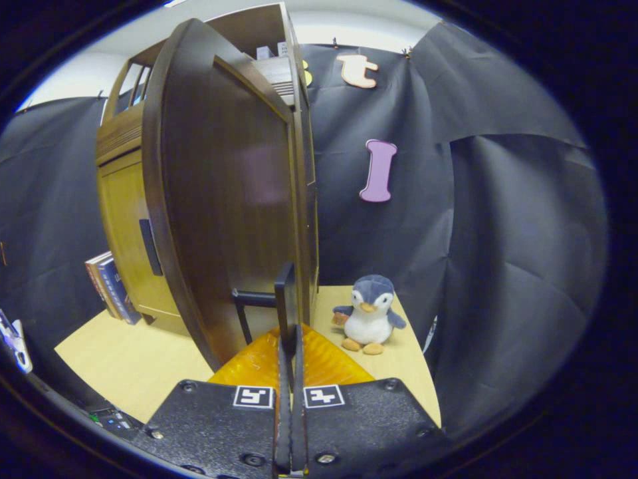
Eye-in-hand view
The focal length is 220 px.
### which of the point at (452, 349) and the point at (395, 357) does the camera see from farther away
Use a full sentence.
Depth comparison of the point at (452, 349) and the point at (395, 357): the farther is the point at (452, 349).

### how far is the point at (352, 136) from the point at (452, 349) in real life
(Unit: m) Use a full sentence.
A straight line from the point at (452, 349) to the point at (352, 136) would be 1.175 meters long.

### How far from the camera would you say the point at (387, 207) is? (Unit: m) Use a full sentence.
The distance between the lens and the point at (387, 207) is 0.915 meters.

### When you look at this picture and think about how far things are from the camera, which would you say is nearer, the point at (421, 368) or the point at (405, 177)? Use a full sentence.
Depth-wise, of the point at (421, 368) and the point at (405, 177), the nearer is the point at (421, 368).

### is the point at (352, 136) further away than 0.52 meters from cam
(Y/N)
Y

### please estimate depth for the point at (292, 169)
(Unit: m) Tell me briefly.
The depth of the point at (292, 169) is 0.329 meters.

